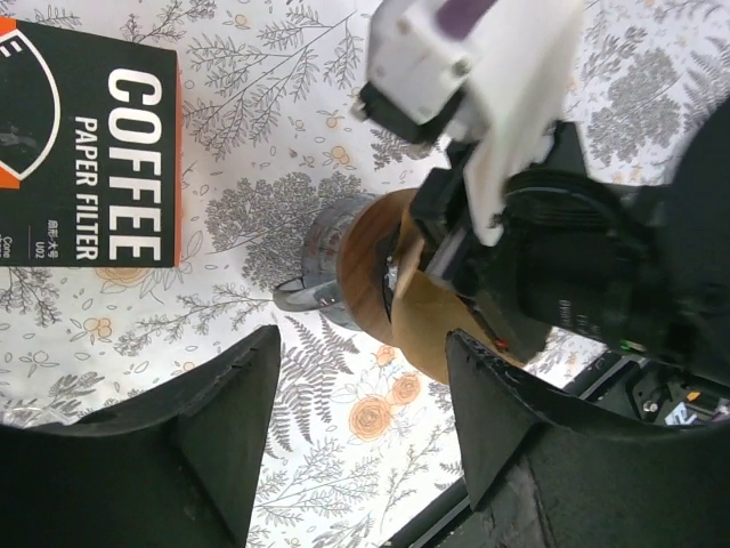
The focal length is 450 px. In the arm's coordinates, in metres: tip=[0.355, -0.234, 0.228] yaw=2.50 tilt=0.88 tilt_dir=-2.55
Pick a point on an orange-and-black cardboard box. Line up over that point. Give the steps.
Orange-and-black cardboard box: pixel (89, 103)
Going straight down, the gripper lands at: (260, 287)
Offset right in the picture ≈ -0.104 m
Offset up in the picture ≈ 0.109 m
Picture right, in the arm's axes = (cos(yaw), sin(yaw)) = (cos(2.50), sin(2.50)) = (-0.801, 0.598)
Picture up, in the arm's axes = (-sin(yaw), cos(yaw)) = (-0.598, -0.801)
Move = offset right × picture right + offset up × picture up = -0.104 × (-0.801, 0.598) + 0.109 × (-0.598, -0.801) = (0.018, -0.150) m
Target = tip + move = (0.355, -0.234) + (0.018, -0.150) = (0.373, -0.384) m
Length of the move = √(0.018² + (-0.150)²) = 0.151 m
Already lined up (within 0.02 m)? 0.151 ≥ 0.02, so no
